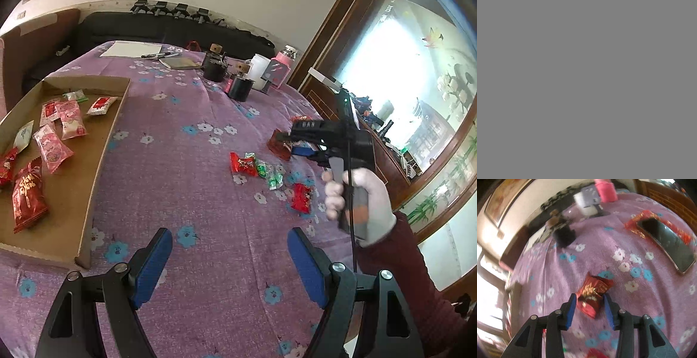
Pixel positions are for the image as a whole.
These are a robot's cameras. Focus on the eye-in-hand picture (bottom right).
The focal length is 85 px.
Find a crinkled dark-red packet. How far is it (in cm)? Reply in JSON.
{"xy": [593, 292], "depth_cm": 11.4}
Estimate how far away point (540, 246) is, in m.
0.34
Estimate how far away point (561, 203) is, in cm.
92.5
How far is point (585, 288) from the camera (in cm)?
12.2
